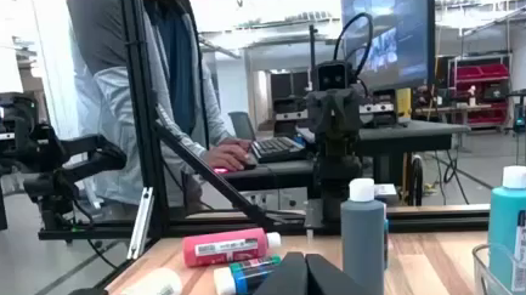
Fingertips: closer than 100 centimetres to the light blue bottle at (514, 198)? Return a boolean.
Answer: True
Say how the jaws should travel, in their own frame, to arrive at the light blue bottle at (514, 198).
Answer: Right 27.3 centimetres, down 9.8 centimetres, forward 32.8 centimetres
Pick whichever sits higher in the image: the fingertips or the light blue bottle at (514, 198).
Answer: The light blue bottle at (514, 198)
